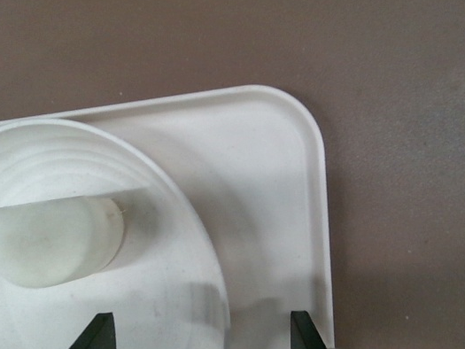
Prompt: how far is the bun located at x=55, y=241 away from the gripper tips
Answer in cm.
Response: Approximately 7.7 cm.

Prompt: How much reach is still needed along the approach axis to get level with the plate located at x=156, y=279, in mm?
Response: Approximately 27 mm.

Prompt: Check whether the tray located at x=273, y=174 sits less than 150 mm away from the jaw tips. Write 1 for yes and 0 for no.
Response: 1

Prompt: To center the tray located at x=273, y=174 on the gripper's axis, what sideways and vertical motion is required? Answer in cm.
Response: Right by 3.5 cm, up by 7.0 cm.

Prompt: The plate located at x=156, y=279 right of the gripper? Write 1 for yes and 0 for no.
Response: 0

